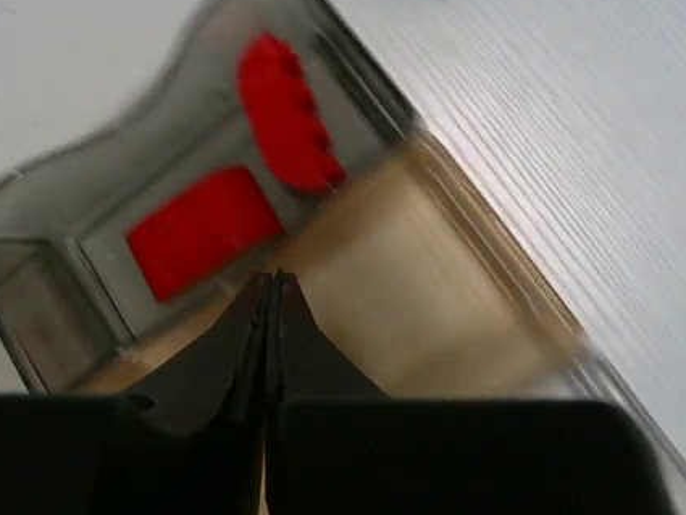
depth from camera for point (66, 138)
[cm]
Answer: 28.0 cm
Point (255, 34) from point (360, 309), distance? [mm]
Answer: 116 mm
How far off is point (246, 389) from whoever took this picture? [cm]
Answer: 8.3 cm
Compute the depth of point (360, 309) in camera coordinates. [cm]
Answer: 26.3 cm
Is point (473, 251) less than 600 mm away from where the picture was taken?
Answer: yes
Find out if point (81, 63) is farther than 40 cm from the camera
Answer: no
